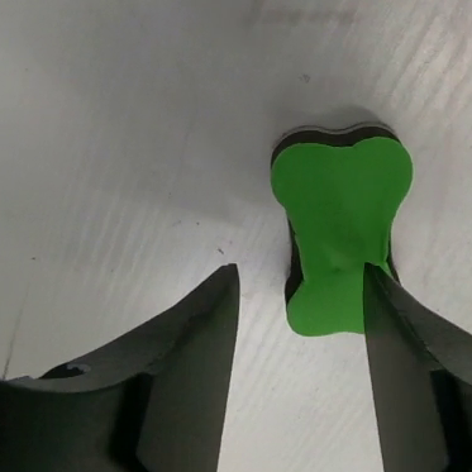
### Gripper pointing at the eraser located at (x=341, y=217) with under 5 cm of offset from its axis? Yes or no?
yes

